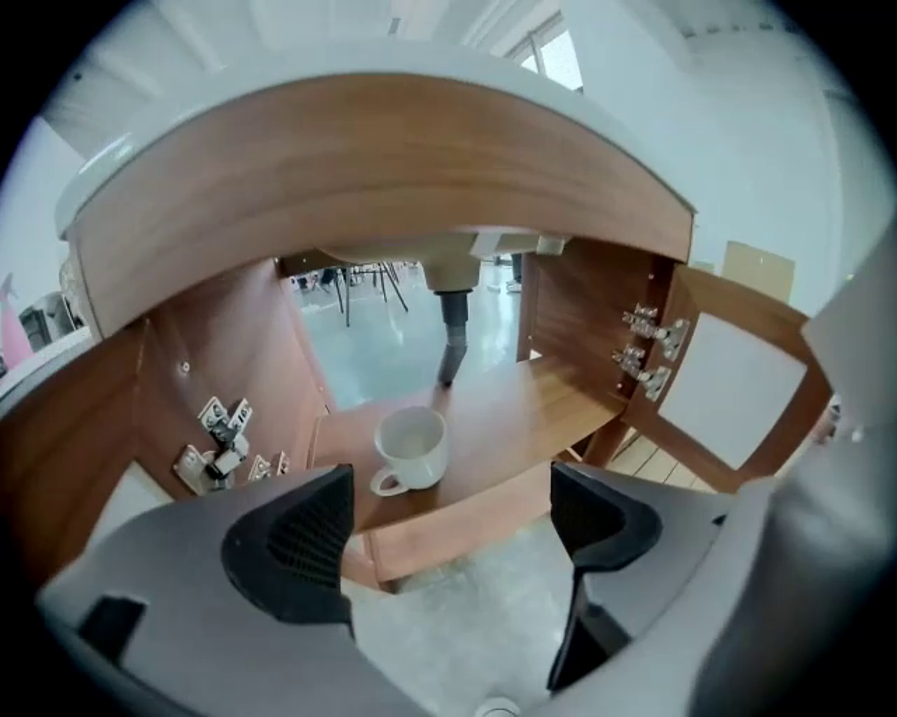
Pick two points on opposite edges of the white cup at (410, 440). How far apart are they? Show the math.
True size ≈ 9.3 cm
Edges: (410, 406), (410, 489)
Size in pixels = 489 - 406 = 83 px
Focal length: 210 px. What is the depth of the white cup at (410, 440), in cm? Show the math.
Distance = focal length · true size / size in pixels = 210 · 9.3 / 83 = 23.5 cm
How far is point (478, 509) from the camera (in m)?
0.449
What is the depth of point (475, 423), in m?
0.322
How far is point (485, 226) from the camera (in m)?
0.082
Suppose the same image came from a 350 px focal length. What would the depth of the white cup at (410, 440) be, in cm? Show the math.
Distance = focal length · true size / size in pixels = 350 · 9.3 / 83 = 39.2 cm
